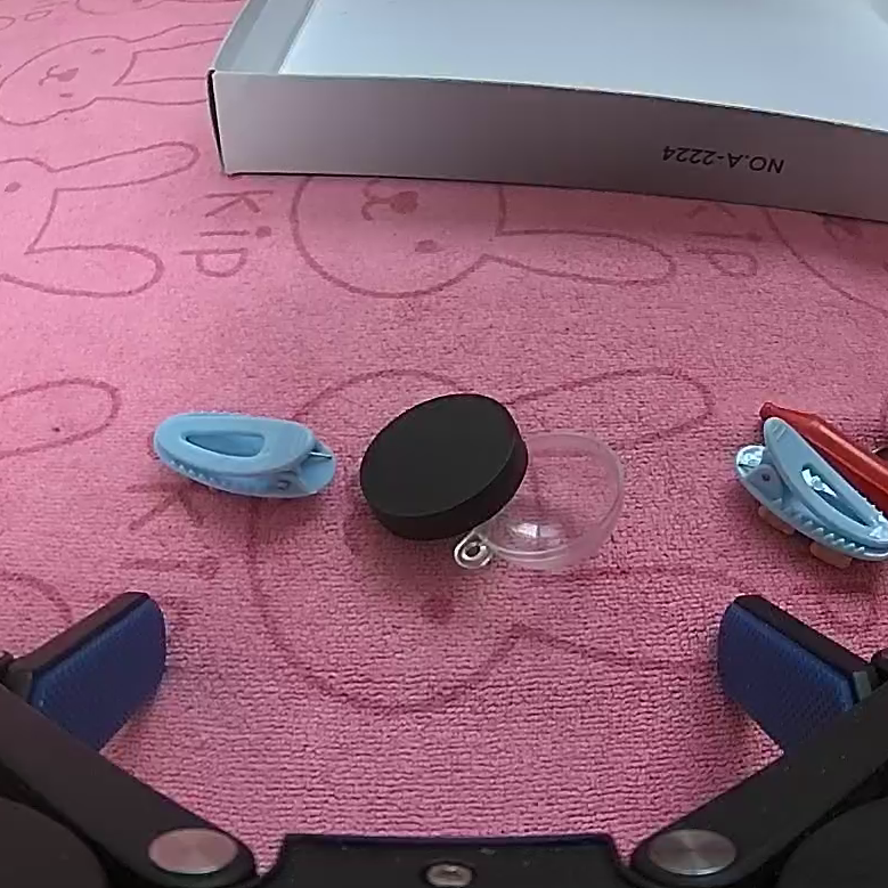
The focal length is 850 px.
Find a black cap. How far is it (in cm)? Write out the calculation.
Pixel: (448, 465)
Opposite edges: (372, 509), (516, 425)
Size in the image = sqrt((516 - 372)**2 + (509 - 425)**2) = 167 px
Real size ~ 3.3 cm
Depth = focal length * real size / size in the image = 850 * 3.3 / 167 = 16.8 cm
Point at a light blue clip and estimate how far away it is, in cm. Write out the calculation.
Pixel: (220, 449)
Opposite edges: (239, 494), (249, 416)
Size in the image = sqrt((249 - 239)**2 + (494 - 416)**2) = 79 px
Real size ~ 1.6 cm
Depth = focal length * real size / size in the image = 850 * 1.6 / 79 = 17.2 cm
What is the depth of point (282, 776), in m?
0.138
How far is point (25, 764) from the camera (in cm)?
6.9
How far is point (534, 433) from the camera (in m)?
0.188
